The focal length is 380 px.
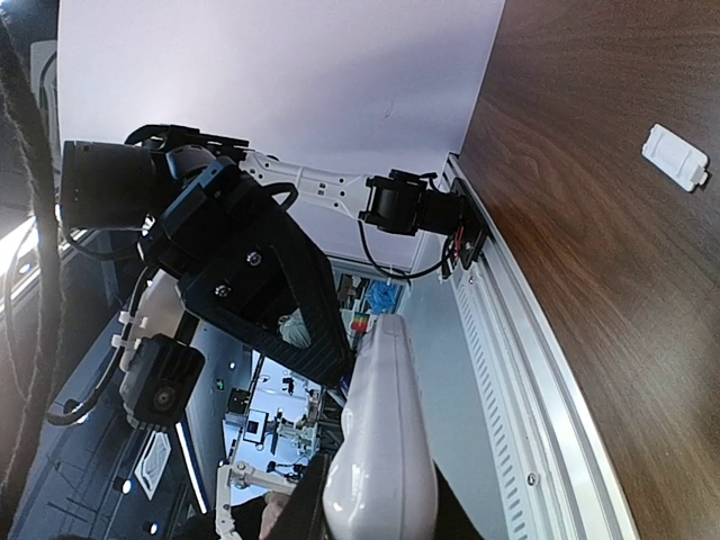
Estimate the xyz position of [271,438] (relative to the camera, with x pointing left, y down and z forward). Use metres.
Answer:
(0.852, 1.553, 3.174)

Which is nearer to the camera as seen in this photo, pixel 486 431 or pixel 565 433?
pixel 565 433

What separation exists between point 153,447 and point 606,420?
5.093 m

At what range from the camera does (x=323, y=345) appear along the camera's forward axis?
0.151m

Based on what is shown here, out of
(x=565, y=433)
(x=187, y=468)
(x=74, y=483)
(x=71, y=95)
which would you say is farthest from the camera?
(x=187, y=468)

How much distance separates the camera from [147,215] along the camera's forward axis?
0.212m

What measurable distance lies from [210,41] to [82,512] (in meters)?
4.415

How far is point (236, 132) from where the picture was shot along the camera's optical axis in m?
0.706

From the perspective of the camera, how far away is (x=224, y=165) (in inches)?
6.40

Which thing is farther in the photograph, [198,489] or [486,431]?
[198,489]

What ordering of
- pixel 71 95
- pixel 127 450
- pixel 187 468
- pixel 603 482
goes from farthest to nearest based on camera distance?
pixel 187 468 → pixel 127 450 → pixel 71 95 → pixel 603 482

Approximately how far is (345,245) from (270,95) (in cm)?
35.4

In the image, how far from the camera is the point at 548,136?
34.4 cm

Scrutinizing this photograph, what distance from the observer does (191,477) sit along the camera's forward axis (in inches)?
176.92

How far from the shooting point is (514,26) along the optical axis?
0.458 metres

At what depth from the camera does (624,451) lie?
0.171m

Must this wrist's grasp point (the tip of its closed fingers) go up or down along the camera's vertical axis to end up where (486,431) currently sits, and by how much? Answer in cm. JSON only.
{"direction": "down", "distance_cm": 11.1}

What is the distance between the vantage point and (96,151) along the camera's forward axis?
0.182 metres

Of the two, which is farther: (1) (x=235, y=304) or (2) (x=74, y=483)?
(2) (x=74, y=483)

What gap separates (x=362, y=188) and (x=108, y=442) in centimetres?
439.7

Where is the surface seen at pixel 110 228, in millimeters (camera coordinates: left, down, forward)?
(156, -24, 198)

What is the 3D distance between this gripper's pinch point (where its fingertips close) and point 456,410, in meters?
0.387

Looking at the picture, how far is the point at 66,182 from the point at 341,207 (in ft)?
1.244

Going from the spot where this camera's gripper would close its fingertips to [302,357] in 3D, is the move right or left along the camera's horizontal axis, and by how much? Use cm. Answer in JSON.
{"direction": "left", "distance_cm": 2.8}

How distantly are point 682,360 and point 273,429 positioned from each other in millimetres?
3536

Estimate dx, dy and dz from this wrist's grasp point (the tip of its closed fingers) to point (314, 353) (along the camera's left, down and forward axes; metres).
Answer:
(0.022, -0.020, 0.059)

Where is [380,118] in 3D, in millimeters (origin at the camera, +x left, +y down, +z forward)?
(-29, -279, 678)
